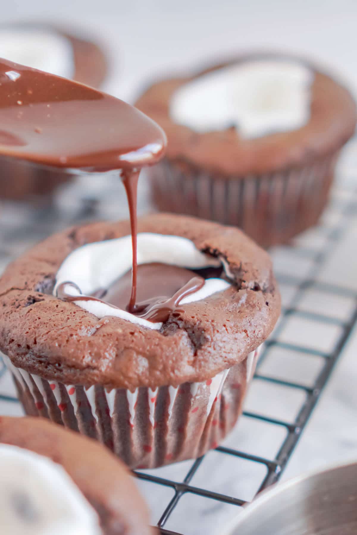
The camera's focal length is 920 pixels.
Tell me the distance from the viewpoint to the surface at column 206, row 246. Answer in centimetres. About 23.0 cm.
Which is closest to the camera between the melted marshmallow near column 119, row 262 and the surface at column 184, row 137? Pretty sure it's the melted marshmallow near column 119, row 262.
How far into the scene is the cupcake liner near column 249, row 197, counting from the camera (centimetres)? Around 30.5 cm.
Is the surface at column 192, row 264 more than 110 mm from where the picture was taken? Yes
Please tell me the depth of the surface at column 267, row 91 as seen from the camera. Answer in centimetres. It's roughly 33.2 cm from the lens.
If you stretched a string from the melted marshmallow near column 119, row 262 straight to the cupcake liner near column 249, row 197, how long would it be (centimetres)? Estimated: 8.8 cm.
